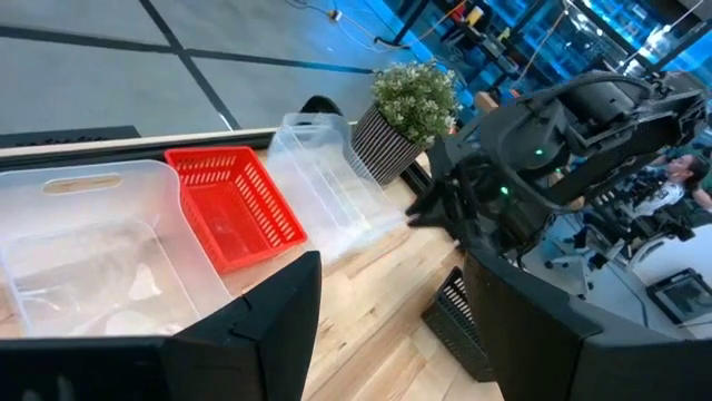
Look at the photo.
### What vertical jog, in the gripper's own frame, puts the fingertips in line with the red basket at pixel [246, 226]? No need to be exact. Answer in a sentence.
It's 13 cm down.

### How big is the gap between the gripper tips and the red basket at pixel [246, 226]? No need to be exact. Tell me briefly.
39 cm from the fingertips.

